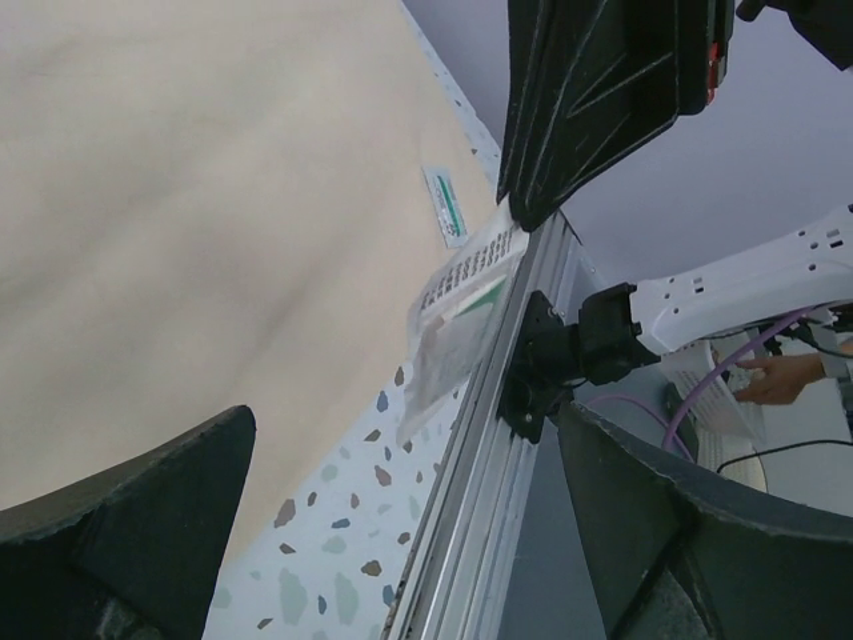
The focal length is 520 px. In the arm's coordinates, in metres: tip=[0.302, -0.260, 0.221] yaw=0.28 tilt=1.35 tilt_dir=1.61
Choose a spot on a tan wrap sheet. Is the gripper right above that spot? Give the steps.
Tan wrap sheet: pixel (220, 239)
Going straight down, the gripper lands at: (140, 473)
Error right in the image ≈ 0.018 m
Error up in the image ≈ 0.157 m
Image right, in the arm's axes = (cos(yaw), sin(yaw)) = (cos(0.28), sin(0.28)) = (0.961, 0.276)
Image up, in the arm's axes = (-sin(yaw), cos(yaw)) = (-0.276, 0.961)
Move = error right * image right + error up * image up = 0.018 * (0.961, 0.276) + 0.157 * (-0.276, 0.961) = (-0.026, 0.156) m
New position = tip + move = (0.302, -0.260) + (-0.026, 0.156) = (0.276, -0.104) m
Length of the move = sqrt((-0.026)^2 + 0.156^2) = 0.158 m
Lined up (within 0.02 m)? 0.158 >= 0.02, so no
